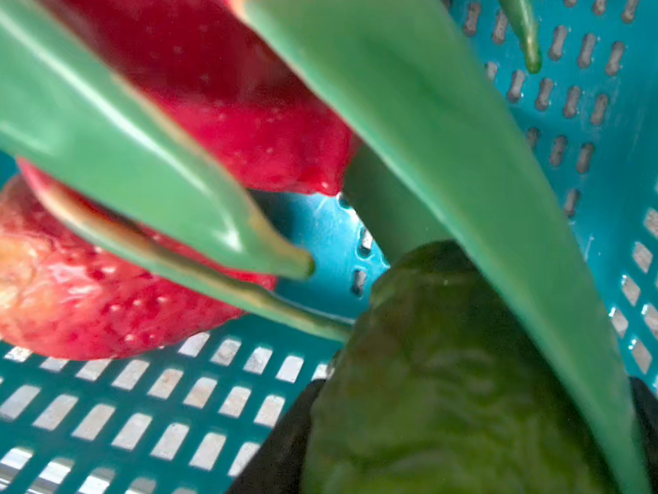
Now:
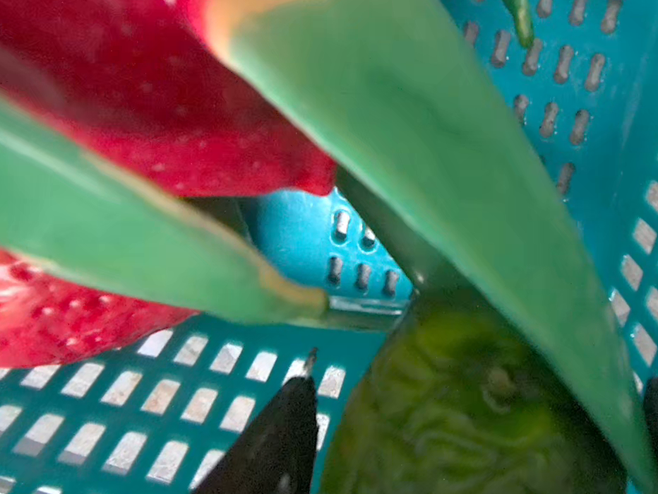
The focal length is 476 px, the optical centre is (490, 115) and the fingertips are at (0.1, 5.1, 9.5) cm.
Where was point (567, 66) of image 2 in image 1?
[575, 103]
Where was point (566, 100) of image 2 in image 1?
[574, 133]
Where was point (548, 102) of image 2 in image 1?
[557, 135]
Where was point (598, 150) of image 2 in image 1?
[602, 176]
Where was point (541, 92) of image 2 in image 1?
[552, 125]
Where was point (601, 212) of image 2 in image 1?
[604, 232]
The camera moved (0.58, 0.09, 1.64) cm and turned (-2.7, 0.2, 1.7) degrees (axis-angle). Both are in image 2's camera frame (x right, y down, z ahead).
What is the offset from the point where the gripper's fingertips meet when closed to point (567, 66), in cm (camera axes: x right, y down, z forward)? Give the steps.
Same point in image 1: (575, 103)
Lens distortion: small, but non-square pixels can throw off triangulation
Depth by eye ~ 15.0 cm
Right of the camera = (x - centre x) * depth / focal length = (567 - 490) * 15.0 / 476 = 2.4 cm
Down from the camera = (y - centre y) * depth / focal length = (66 - 115) * 15.0 / 476 = -1.5 cm
Offset = (right, down, depth) - fingertips = (2.4, -1.5, 15.0) - (0.1, 5.1, 9.5) = (2.3, -6.6, 5.5) cm
Would the fingertips close on that exact spot? no
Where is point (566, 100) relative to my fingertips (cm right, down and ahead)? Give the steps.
Same point in image 1: (574, 133)
Lens distortion: small
With the camera's turn undone = (574, 133) rotated by (2.7, -0.2, -1.7) degrees = (572, 108)
Disparity in y = 108 - 100 = 8 px, too small to triangulate
Depth by eye ~ 15.3 cm
Right of the camera = (x - centre x) * depth / focal length = (566 - 490) * 15.3 / 476 = 2.4 cm
Down from the camera = (y - centre y) * depth / focal length = (100 - 115) * 15.3 / 476 = -0.5 cm
Offset = (right, down, depth) - fingertips = (2.4, -0.5, 15.3) - (0.1, 5.1, 9.5) = (2.3, -5.6, 5.8) cm
Would the fingertips close on that exact spot? no
